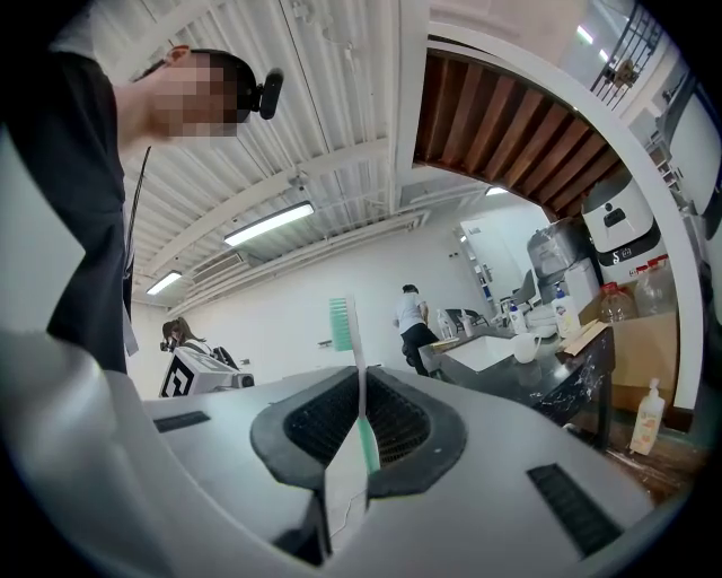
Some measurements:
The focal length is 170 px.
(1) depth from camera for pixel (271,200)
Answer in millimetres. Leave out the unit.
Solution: 1889
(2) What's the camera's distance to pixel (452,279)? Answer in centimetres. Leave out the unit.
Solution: 281.2
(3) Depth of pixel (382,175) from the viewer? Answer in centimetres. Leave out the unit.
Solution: 209.0
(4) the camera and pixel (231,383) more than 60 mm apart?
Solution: Yep
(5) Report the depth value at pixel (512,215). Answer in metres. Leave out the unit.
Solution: 2.869
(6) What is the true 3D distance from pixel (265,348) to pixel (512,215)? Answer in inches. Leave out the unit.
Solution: 227.9
